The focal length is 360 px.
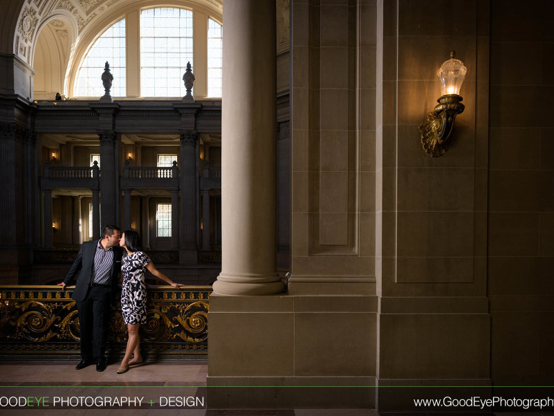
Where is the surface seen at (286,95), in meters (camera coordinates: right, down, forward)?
(0.48, -5.46, 17.40)

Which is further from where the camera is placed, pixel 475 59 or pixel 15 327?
pixel 15 327

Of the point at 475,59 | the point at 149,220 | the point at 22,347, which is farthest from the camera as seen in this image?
the point at 149,220

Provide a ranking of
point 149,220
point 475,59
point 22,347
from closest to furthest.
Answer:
point 475,59 → point 22,347 → point 149,220

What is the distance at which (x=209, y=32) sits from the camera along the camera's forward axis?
27323mm

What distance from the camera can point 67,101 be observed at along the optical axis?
2394 cm

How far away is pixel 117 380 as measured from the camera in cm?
475

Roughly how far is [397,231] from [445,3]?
2.71m

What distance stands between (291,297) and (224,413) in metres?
1.46

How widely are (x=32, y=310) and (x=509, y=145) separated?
697cm

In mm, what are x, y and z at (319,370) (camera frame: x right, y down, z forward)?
(500, 1912, 4212)

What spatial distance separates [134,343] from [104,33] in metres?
29.5

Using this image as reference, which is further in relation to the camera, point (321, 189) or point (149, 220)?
point (149, 220)

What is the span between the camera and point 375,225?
4.36 metres

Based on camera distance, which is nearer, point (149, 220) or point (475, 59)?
point (475, 59)

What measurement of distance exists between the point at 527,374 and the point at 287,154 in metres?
15.6

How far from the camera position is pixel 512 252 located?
420 cm

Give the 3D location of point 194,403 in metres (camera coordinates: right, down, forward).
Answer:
(-0.96, 2.26, 4.20)

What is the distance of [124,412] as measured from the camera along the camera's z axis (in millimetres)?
4037

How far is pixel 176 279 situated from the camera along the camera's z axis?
2253 cm

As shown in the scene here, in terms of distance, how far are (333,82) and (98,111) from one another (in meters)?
23.4

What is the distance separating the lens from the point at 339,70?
4360mm

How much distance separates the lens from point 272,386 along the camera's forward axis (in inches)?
164
